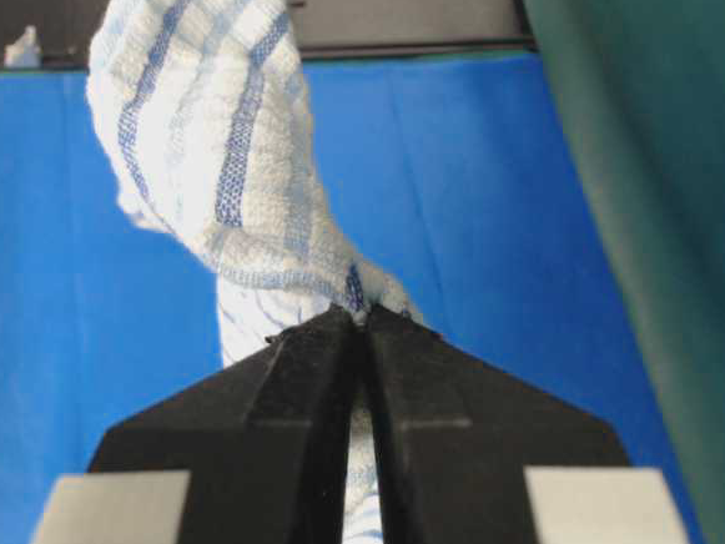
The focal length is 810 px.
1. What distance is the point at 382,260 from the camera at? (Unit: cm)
roughly 65 cm
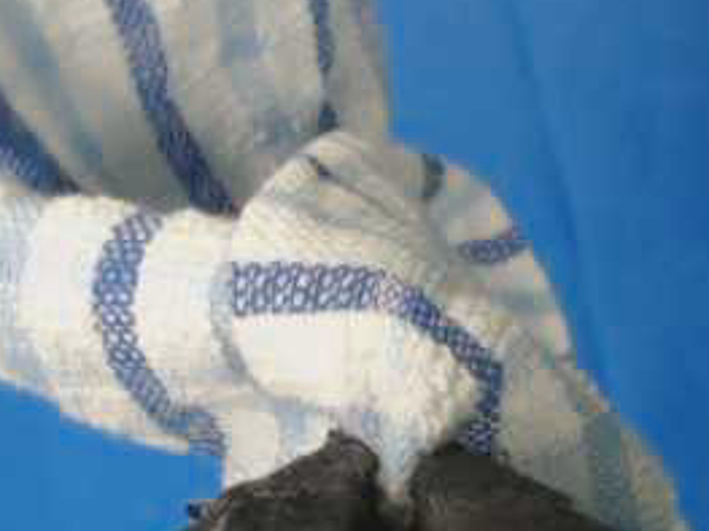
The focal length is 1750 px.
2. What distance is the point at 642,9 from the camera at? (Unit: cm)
roughly 64 cm
